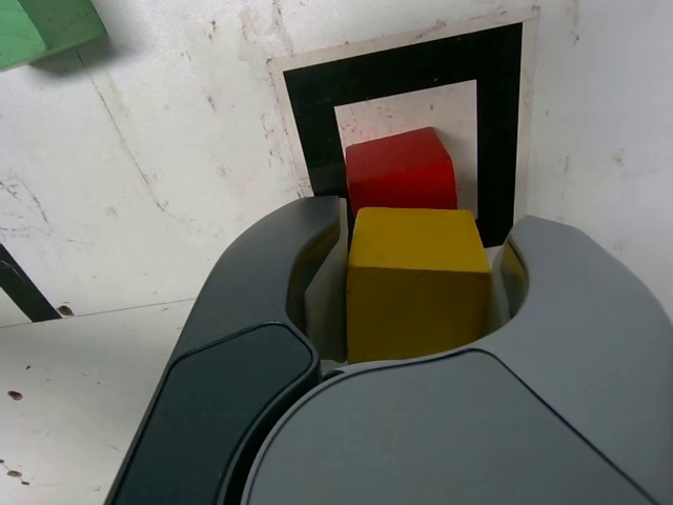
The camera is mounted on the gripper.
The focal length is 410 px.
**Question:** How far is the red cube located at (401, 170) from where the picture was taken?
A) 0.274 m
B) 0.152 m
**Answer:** B

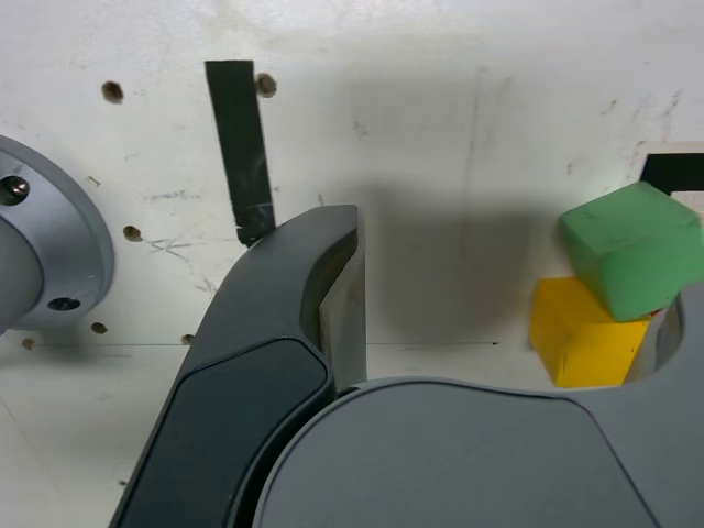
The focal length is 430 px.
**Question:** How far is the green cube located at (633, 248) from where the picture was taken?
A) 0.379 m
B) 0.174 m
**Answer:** B

